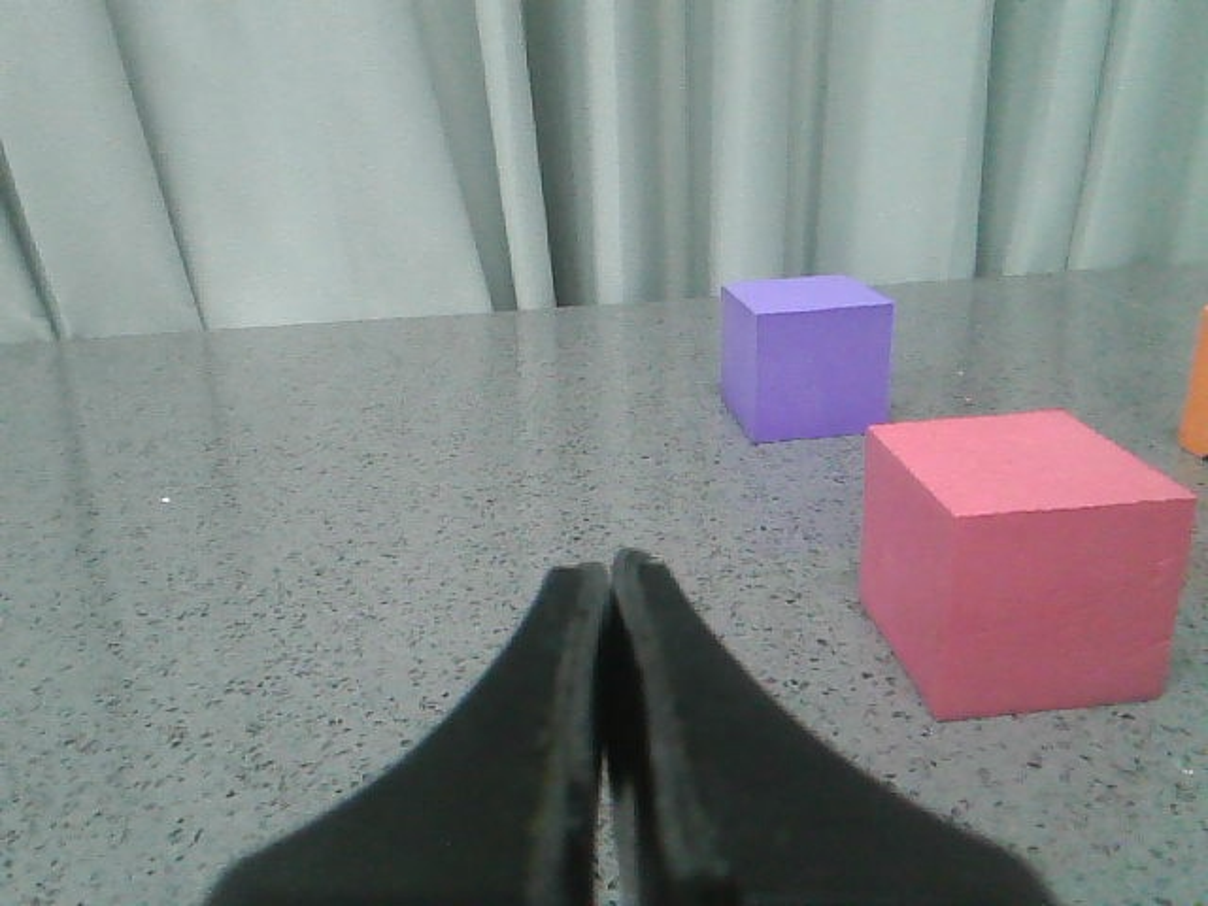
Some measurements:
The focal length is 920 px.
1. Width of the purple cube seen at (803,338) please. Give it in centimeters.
~8.0cm
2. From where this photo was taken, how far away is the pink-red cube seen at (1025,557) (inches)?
~8.8in
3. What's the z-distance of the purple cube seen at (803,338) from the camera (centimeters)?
~39.5cm
